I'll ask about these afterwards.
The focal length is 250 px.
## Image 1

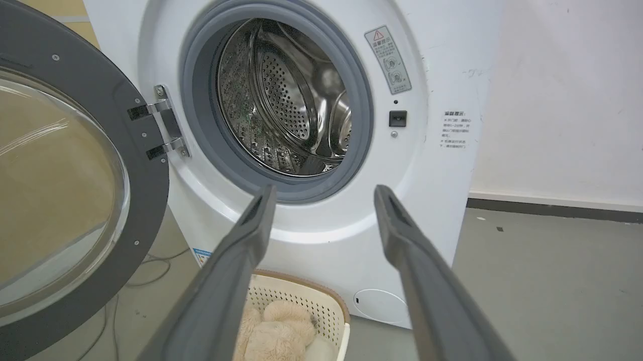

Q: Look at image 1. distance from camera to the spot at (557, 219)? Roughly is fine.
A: 762 mm
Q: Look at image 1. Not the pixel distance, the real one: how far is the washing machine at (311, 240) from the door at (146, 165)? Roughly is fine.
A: 329 mm
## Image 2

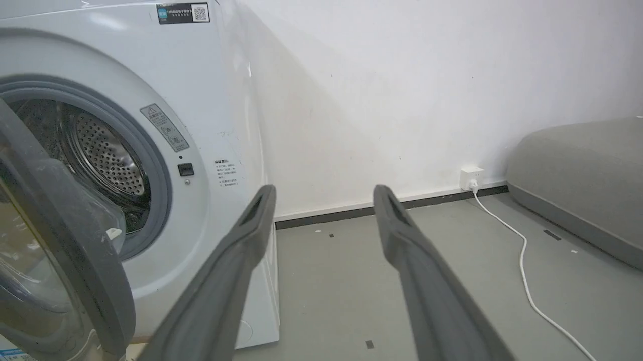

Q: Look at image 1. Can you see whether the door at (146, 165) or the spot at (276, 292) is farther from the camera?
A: the spot at (276, 292)
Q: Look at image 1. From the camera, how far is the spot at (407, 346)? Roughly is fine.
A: 509 mm
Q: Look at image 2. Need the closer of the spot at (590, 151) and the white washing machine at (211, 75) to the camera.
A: the white washing machine at (211, 75)
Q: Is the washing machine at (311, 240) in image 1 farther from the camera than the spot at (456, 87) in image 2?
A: no
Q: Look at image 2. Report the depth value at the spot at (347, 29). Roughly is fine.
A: 774 mm
